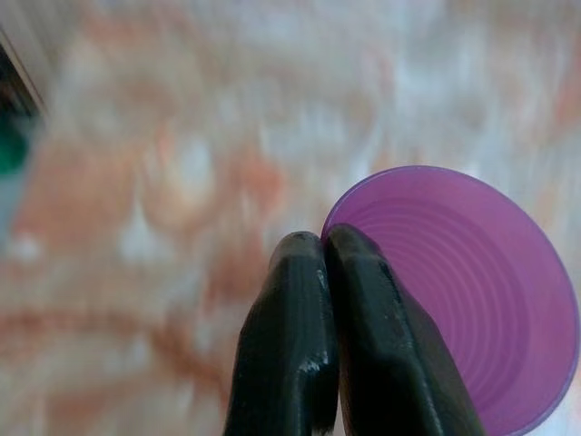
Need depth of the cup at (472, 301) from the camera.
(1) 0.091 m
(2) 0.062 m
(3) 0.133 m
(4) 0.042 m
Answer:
(3) 0.133 m
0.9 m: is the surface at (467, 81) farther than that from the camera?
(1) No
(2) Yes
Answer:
(1) No
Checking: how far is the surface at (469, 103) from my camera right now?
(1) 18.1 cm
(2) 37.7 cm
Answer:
(2) 37.7 cm
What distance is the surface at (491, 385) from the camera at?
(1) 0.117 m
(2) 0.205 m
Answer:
(1) 0.117 m
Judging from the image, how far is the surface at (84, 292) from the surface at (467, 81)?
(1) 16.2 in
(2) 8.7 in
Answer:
(1) 16.2 in
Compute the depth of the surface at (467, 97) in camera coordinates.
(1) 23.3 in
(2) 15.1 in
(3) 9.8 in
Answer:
(2) 15.1 in
